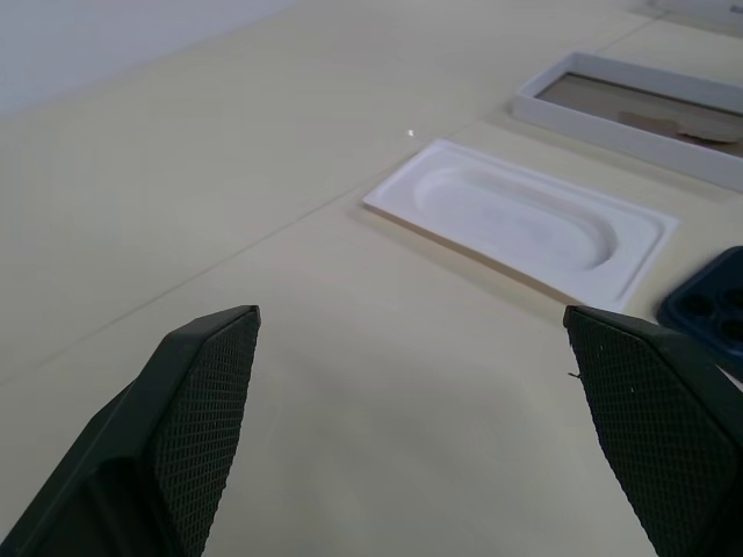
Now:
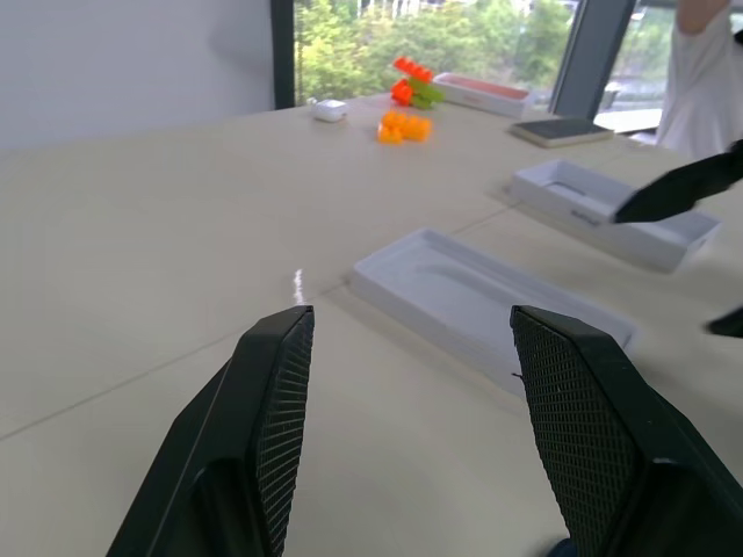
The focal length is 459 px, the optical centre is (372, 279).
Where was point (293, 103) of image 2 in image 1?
out of view
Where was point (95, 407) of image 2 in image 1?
[350, 192]
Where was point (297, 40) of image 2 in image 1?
out of view
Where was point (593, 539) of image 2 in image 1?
on the gripper
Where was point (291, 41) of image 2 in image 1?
out of view
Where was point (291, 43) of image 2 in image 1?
out of view
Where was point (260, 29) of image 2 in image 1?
out of view
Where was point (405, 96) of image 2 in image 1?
out of view
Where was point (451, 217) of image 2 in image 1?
[601, 30]
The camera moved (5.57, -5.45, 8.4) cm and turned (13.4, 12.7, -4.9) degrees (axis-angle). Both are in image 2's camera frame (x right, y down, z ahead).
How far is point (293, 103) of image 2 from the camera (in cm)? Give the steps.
In image 1: out of view, so can't triangulate
Depth ≈ 85.6 cm
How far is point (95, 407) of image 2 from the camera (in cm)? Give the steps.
In image 1: (350, 192)
Lens distortion: small
Corrected for the turn = (350, 192) rotated by (-13.4, -12.7, 4.9) degrees = (249, 294)
Disparity in x = 249 - 95 = 154 px
Pixels from centre = 249 - 372 = -123 px
Depth = (focal length * move right - pixels from centre * move ahead) / disparity = (459 * 5.57 - (-123) * 8.4) / 154 = (2556.63 - (-1033.2)) / 154 = 3589.83 / 154 = 23.3 cm
